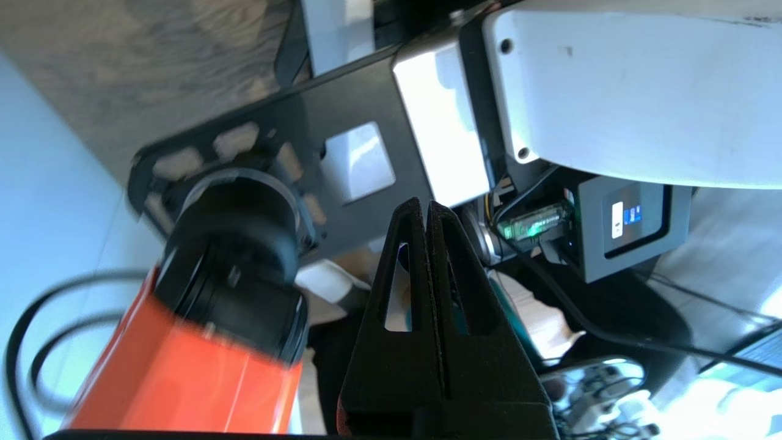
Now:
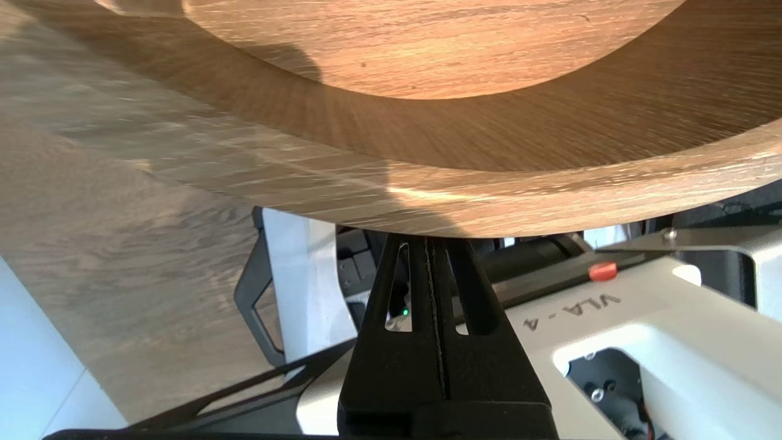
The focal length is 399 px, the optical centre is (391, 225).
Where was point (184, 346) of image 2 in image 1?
hidden
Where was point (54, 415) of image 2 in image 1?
[111, 223]
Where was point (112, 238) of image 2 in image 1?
[124, 46]
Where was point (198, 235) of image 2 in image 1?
[212, 41]
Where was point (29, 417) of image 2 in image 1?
[93, 220]
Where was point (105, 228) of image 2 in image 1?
[115, 34]
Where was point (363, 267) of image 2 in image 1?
[391, 36]
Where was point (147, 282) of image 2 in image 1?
[167, 96]
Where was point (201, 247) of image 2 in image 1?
[216, 54]
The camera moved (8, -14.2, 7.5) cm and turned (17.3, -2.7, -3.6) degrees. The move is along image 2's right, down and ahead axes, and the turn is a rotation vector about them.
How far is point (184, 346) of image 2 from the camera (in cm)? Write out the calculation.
Match in image 1: hidden, so can't triangulate
Estimated depth ≈ 84.0 cm
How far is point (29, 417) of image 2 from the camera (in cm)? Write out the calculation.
Match in image 1: (93, 220)
Lens distortion: small
Without the rotation = (93, 220) rotated by (-17.3, 2.7, 3.6) degrees = (109, 323)
Shift in y = 323 - 417 = -94 px
Pixels from centre = 323 - 225 = 98 px
Depth = (focal length · move down - pixels from centre · move ahead) / shift = (399 · (-14.2) - 98 · 7.5) / (-94) = (-5665.8 - 735) / (-94) = -6400.8 / (-94) = 68.1 cm
